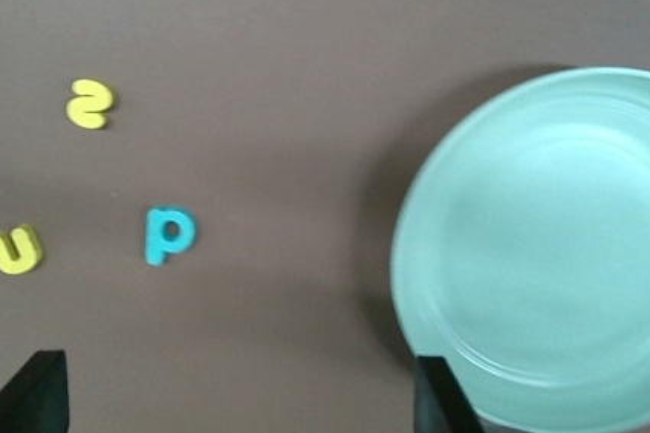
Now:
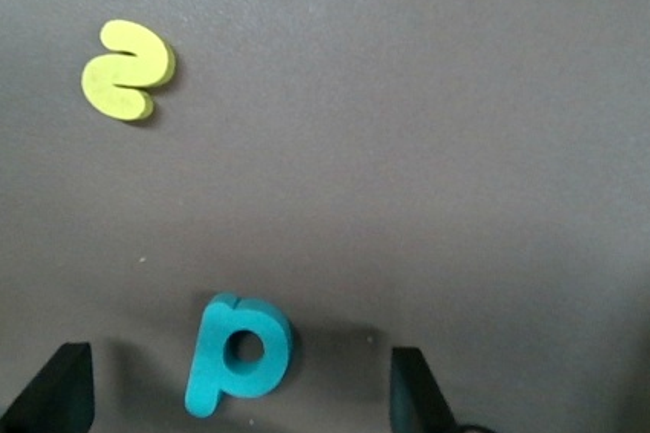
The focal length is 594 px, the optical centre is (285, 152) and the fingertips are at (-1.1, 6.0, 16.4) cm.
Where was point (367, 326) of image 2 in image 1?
[232, 210]
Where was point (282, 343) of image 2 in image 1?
[190, 224]
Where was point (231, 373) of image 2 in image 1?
[166, 242]
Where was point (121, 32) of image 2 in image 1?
[84, 85]
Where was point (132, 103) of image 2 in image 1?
[95, 120]
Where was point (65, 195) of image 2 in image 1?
[68, 168]
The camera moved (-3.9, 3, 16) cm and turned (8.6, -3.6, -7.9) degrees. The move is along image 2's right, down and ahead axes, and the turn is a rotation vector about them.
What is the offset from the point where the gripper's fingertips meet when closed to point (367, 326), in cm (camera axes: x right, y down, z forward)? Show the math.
In image 1: (232, 210)
Lens distortion: small
Corrected for the turn = (232, 210) rotated by (-8.6, 3.6, 7.9) degrees = (255, 296)
Parallax in x = 255 - 367 = -112 px
Pixels from centre = 255 - 285 = -30 px
Depth = (focal length × move right - pixels from centre × move ahead) / parallax = (594 × (-3.9) - (-30) × 16) / (-112) = (-2316.6 - (-480)) / (-112) = -1836.6 / (-112) = 16.4 cm
Right of the camera = (x - centre x) × depth / focal length = (367 - 285) × 16.4 / 594 = 2.3 cm
Down from the camera = (y - centre y) × depth / focal length = (326 - 152) × 16.4 / 594 = 4.8 cm
Offset = (right, down, depth) - fingertips = (2.3, 4.8, 16.4) - (-1.1, 6.0, 16.4) = (3.4, -1.2, 0.0) cm
Is that point where the fingertips would close? maybe
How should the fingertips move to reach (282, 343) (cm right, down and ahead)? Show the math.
In image 1: (190, 224)
Lens distortion: small
Corrected for the turn = (190, 224) rotated by (-8.6, 3.6, 7.9) degrees = (210, 304)
Parallax in x = 210 - 282 = -72 px
Pixels from centre = 210 - 285 = -75 px
Depth = (focal length × move right - pixels from centre × move ahead) / parallax = (594 × (-3.9) - (-75) × 16) / (-72) = (-2316.6 - (-1200)) / (-72) = -1116.6 / (-72) = 15.5 cm
Right of the camera = (x - centre x) × depth / focal length = (282 - 285) × 15.5 / 594 = -0.1 cm
Down from the camera = (y - centre y) × depth / focal length = (343 - 152) × 15.5 / 594 = 5.0 cm
Offset = (right, down, depth) - fingertips = (-0.1, 5.0, 15.5) - (-1.1, 6.0, 16.4) = (1.0, -1.0, -0.9) cm
Is that point where the fingertips would close? maybe
